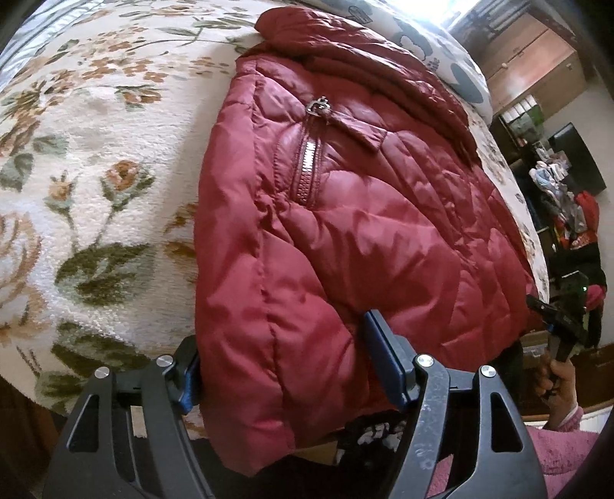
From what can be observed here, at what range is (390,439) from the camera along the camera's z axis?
215 mm

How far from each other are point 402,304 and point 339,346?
48mm

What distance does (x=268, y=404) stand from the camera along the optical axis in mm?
73

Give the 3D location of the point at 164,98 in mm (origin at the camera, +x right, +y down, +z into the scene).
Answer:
(-121, -141, 160)

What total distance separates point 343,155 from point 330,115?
0.043m

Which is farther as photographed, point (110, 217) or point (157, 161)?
point (157, 161)

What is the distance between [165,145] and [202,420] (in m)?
0.182

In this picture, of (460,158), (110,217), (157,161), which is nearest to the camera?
(110,217)

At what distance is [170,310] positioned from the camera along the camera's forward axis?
0.107 m

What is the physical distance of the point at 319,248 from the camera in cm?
11.2

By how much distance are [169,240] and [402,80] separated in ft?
1.032

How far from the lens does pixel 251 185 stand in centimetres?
10.5

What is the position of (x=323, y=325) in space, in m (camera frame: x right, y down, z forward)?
(0.012, 0.031, 0.096)

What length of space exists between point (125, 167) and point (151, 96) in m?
0.095

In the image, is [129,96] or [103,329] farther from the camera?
[129,96]

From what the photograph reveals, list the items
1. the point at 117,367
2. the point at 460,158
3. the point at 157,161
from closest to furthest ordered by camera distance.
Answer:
the point at 117,367
the point at 157,161
the point at 460,158

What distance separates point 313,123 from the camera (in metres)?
0.169

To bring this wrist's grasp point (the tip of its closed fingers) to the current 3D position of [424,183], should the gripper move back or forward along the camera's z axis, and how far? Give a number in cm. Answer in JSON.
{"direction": "forward", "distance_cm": 5.6}

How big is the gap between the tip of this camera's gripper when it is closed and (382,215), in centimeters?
8.1

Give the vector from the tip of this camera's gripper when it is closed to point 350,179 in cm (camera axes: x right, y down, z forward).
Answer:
(3.7, -8.2, 1.8)

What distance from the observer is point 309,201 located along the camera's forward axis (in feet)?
0.420

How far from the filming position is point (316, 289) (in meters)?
0.105

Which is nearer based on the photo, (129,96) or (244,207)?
(244,207)

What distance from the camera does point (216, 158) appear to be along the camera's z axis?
10.3 cm

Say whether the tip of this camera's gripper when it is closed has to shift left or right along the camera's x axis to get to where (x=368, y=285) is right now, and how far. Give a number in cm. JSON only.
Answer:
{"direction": "right", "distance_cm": 3.7}

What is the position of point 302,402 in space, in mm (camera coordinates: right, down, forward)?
(3, 60, 80)

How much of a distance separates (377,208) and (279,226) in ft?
0.230
